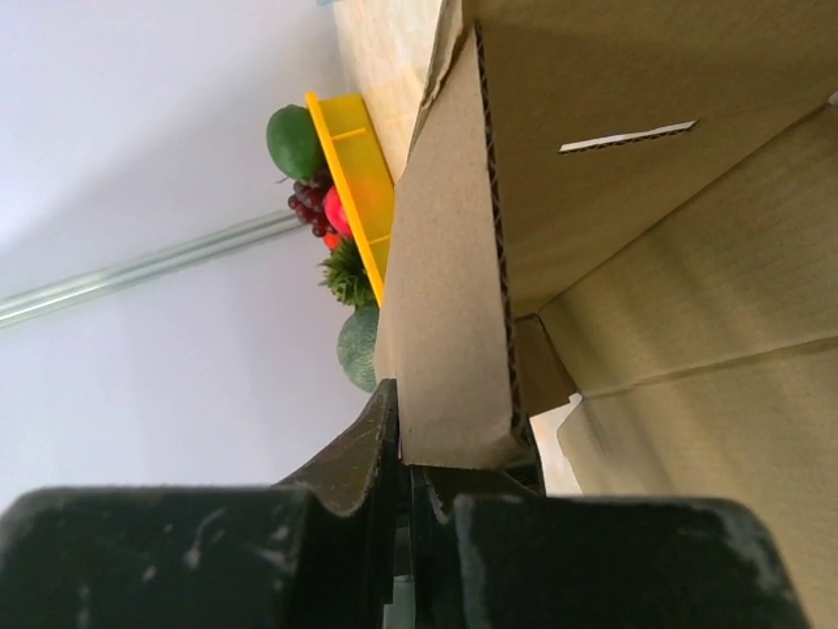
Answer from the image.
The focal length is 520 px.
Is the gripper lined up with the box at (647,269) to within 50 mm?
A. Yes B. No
B. No

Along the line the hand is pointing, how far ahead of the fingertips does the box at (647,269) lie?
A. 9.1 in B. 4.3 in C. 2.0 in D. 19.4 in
C. 2.0 in

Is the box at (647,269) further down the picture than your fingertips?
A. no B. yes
A. no

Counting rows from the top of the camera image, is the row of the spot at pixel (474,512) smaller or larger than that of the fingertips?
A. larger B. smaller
A. larger

